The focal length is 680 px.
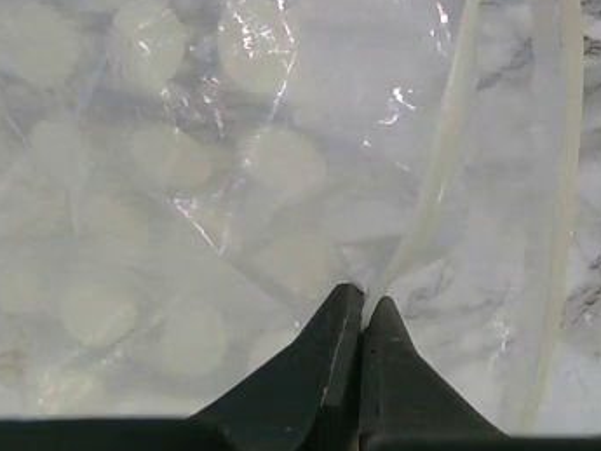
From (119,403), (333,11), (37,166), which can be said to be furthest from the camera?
(119,403)

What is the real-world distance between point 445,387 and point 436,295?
9.15 inches

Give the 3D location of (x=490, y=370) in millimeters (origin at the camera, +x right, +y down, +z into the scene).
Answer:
(94, 71, 328)

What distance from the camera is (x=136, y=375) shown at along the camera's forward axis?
0.332 m

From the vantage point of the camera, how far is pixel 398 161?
30.0 cm

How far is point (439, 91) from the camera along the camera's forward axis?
0.290 metres

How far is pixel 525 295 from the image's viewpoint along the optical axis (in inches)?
12.47

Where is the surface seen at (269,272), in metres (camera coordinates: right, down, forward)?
(-0.014, 0.021, 0.316)

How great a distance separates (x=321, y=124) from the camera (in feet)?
0.974

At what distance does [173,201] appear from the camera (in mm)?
308

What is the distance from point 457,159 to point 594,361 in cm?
12.7

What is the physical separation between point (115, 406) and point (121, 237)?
0.085m

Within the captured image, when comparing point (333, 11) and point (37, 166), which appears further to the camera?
point (37, 166)

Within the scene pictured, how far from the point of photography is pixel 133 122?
0.299 meters

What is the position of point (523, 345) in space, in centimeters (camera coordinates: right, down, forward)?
(10.9, 5.9, 32.4)

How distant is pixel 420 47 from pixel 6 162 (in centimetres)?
18.2

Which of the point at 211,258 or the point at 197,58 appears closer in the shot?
the point at 197,58

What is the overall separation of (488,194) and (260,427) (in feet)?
0.805

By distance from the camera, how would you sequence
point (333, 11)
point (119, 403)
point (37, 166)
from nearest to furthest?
1. point (333, 11)
2. point (37, 166)
3. point (119, 403)

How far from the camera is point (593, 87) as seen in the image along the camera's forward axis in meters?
0.289

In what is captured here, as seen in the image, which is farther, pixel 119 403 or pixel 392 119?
pixel 119 403

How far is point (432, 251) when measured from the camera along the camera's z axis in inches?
12.23

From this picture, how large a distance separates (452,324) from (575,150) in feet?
0.328
